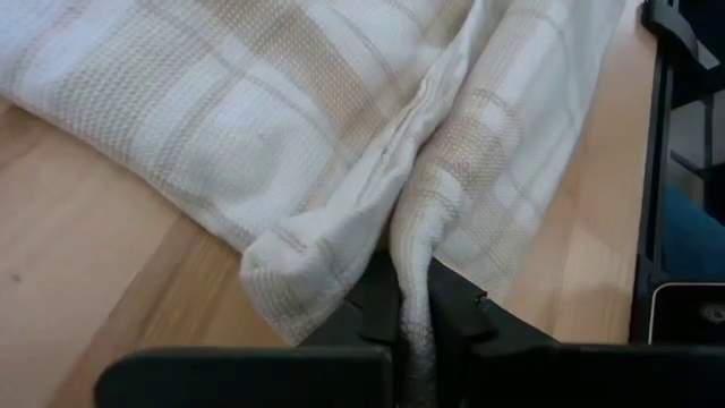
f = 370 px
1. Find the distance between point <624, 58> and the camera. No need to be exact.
22 cm
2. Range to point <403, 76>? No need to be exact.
13 cm
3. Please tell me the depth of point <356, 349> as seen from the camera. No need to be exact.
3 cm
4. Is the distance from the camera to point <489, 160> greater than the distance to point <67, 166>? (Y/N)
Y
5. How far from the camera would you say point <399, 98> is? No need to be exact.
13 cm
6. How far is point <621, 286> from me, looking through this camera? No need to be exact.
17 cm
